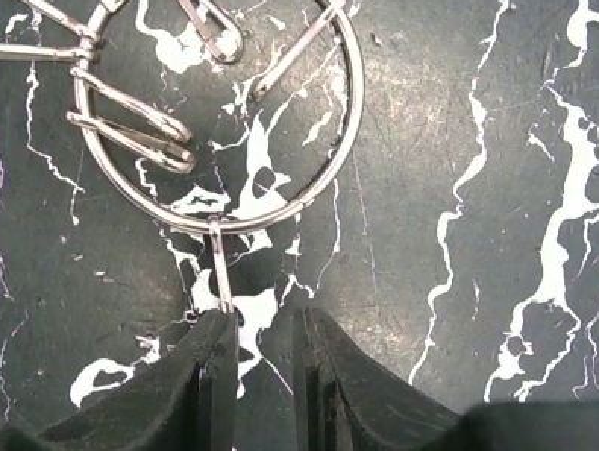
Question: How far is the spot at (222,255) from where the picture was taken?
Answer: approx. 0.184 m

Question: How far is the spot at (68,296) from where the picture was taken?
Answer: approx. 0.183 m

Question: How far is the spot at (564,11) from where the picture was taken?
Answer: approx. 0.181 m

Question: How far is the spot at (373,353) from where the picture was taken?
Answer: approx. 0.196 m

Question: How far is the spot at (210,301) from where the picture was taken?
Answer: approx. 0.188 m

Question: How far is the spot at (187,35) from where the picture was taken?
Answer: approx. 0.173 m

